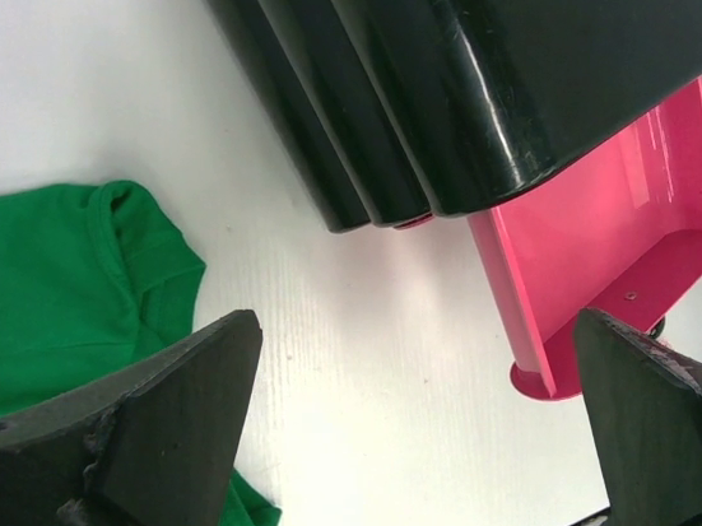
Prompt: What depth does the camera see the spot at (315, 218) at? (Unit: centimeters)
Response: I'd estimate 35.4 centimeters.

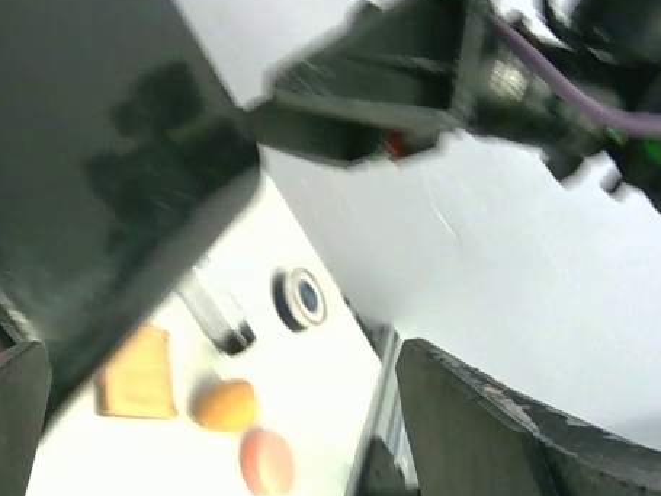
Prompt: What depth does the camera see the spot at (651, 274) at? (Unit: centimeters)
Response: I'd estimate 78.9 centimeters.

